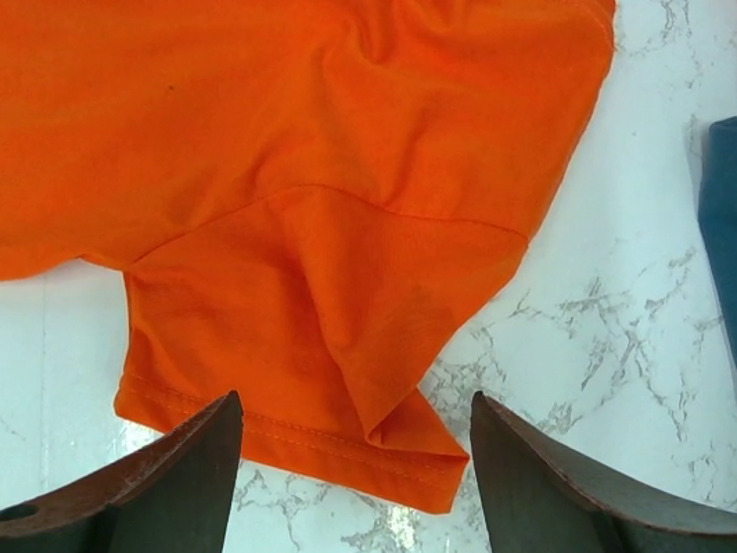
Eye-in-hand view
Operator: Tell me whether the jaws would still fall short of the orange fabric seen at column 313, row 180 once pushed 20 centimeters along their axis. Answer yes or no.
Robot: no
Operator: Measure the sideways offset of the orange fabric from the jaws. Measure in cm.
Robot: left by 1.8 centimeters
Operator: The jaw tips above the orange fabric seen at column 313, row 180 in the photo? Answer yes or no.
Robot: no
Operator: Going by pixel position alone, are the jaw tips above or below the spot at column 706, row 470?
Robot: above
